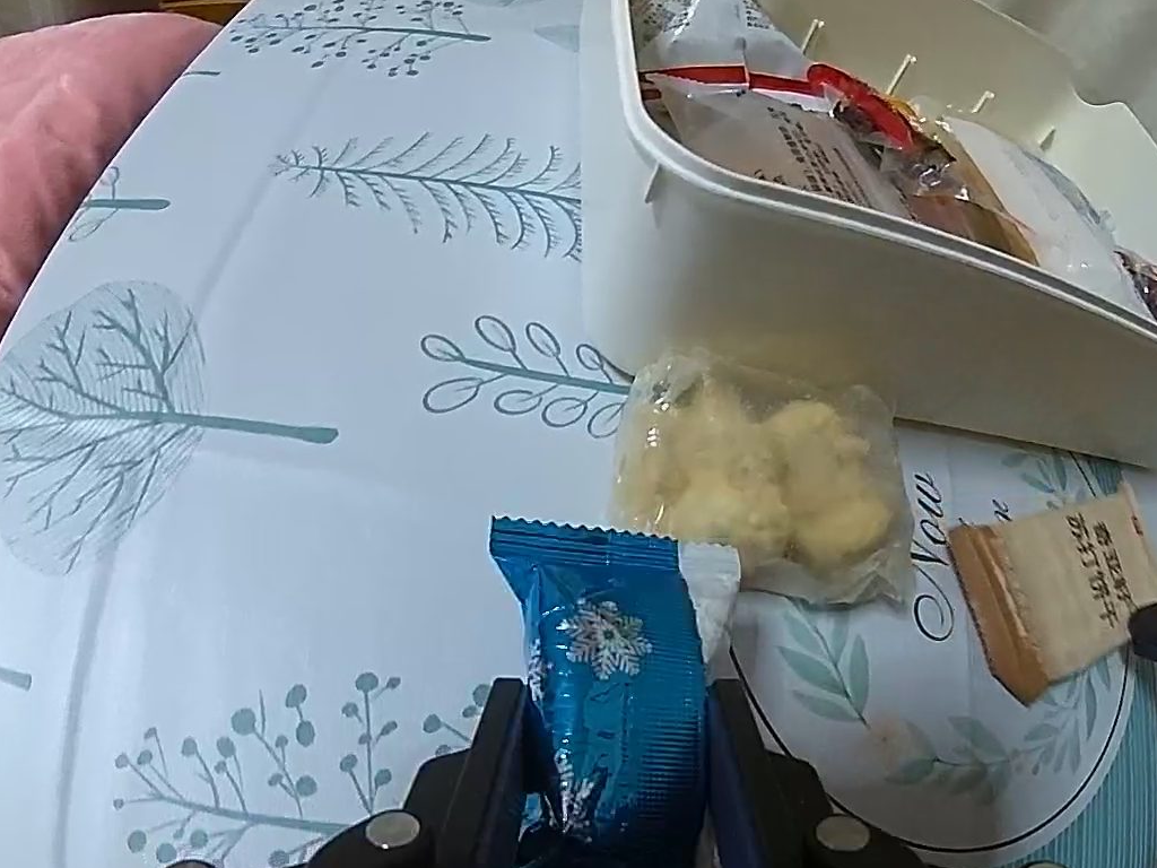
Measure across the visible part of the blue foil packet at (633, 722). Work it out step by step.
True size ~ 2.7 cm
Endpoints: (530, 726), (702, 720)
Apparent size = sqrt((702 - 530)**2 + (726 - 720)**2) = 172 px
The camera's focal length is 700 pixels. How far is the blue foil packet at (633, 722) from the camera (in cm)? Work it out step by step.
Distance = focal length * true size / apparent size = 700 * 2.7 / 172 = 11.0 cm
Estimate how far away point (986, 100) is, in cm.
31.5
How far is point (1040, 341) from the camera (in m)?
0.17
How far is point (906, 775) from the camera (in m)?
0.18
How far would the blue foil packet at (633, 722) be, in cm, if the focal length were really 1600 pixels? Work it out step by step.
Distance = focal length * true size / apparent size = 1600 * 2.7 / 172 = 25.1 cm
